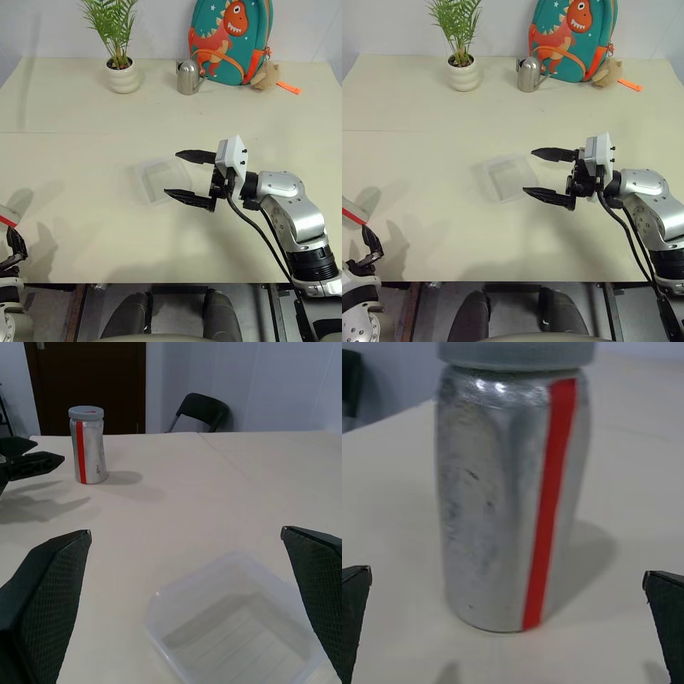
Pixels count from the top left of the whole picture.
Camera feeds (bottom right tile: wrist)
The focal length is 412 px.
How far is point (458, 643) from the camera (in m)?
0.176
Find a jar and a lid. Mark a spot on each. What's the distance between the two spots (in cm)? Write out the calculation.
Jar: at (509, 501), depth ≈ 14.3 cm
Lid: at (516, 345), depth ≈ 12.1 cm
Gap across the image ≈ 4.4 cm
Depth gap = 14.3 − 12.1 = 2.2 cm
Distance = √(gap across the image² + depth gap²) = √(4.4² + 2.2²) = 4.9 cm
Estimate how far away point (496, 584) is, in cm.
16.4
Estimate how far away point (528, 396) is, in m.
0.126
